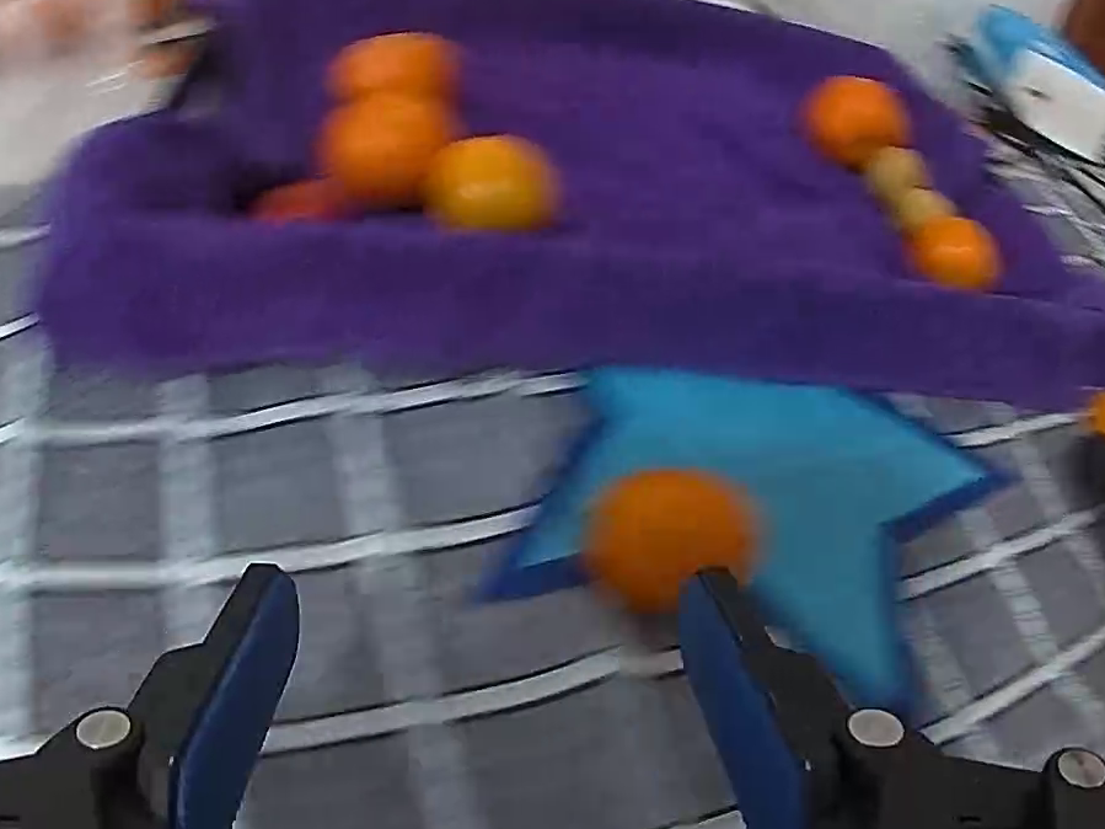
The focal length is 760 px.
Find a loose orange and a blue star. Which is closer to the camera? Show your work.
Loose orange: pixel (668, 539), depth ≈ 14.9 cm
Blue star: pixel (810, 442), depth ≈ 19.5 cm
Compare the depths: 14.9 < 19.5
Closer to the camera: loose orange
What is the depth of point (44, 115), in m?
0.227
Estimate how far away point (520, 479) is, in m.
0.174
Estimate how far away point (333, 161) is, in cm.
21.6
